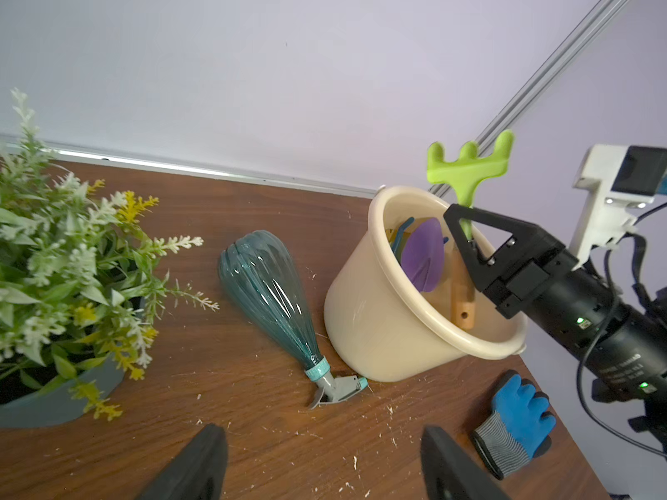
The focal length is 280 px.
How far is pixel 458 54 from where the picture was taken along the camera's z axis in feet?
1.775

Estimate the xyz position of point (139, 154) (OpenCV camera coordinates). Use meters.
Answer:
(-0.298, -0.135, 0.423)

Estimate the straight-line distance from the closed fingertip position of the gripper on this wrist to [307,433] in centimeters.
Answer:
26.3

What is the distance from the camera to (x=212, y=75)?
1.311ft

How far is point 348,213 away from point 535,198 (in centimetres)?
41.7

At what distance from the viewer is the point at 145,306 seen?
0.555 ft

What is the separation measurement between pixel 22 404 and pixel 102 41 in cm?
37.1

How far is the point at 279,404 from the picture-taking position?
0.314 metres

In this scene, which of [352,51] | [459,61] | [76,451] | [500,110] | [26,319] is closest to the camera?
[26,319]

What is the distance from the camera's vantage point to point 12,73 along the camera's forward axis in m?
0.312

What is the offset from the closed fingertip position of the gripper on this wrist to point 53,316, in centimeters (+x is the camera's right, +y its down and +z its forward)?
(-13.1, -2.7, 3.5)

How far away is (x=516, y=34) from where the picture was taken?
559mm

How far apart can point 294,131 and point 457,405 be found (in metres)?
0.518

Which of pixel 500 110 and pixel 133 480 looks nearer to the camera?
pixel 133 480

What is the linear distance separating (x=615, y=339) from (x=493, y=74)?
0.565m

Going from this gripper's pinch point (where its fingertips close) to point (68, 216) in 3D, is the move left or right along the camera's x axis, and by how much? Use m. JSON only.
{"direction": "left", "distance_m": 0.133}

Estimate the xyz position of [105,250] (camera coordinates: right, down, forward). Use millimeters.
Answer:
(-143, 1, 169)

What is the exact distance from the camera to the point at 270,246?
12.84 inches

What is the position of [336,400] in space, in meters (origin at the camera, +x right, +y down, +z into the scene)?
(0.002, 0.174, 0.336)

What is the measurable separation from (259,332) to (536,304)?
29.5cm

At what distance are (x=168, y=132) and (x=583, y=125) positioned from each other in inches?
29.85

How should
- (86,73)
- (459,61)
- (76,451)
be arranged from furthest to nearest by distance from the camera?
(459,61) → (86,73) → (76,451)

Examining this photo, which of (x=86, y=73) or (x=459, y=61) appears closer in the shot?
(x=86, y=73)

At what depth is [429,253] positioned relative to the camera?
383mm

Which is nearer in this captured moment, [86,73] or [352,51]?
[86,73]

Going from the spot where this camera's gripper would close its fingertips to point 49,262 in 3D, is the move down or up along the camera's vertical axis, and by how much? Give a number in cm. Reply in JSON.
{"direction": "up", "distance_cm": 5.1}

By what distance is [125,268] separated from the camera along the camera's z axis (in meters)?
0.170
